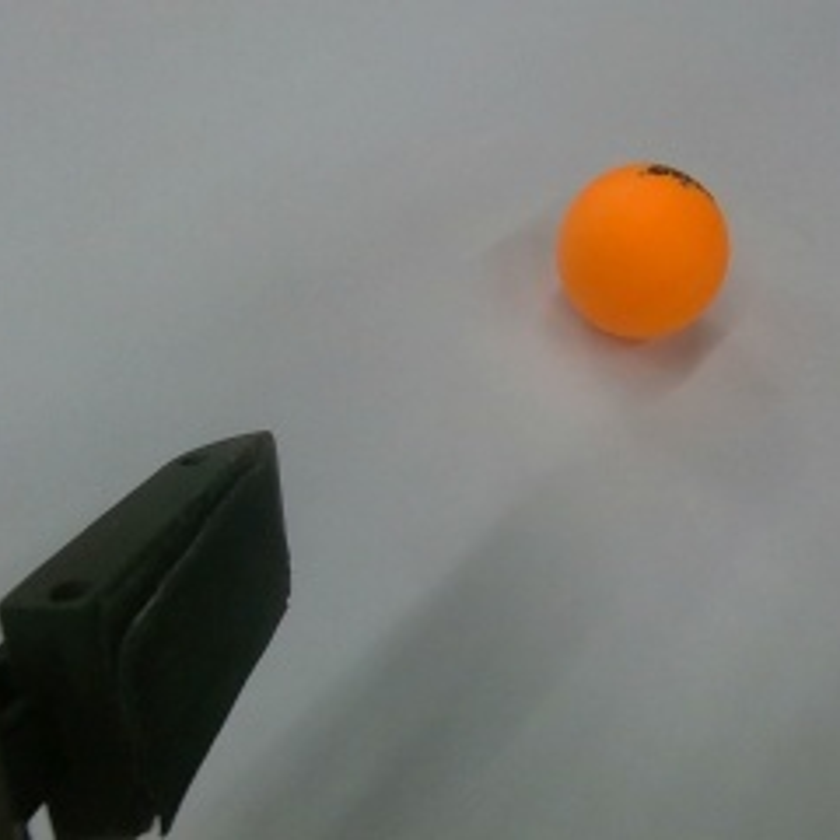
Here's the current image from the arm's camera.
What gripper opening do I need for the ball? Reply in plain English. The physical width of the ball comes out to 4 centimeters.
Find the depth of the ball. Reply in plain English. Looking through the camera, the ball is about 16 centimeters away.
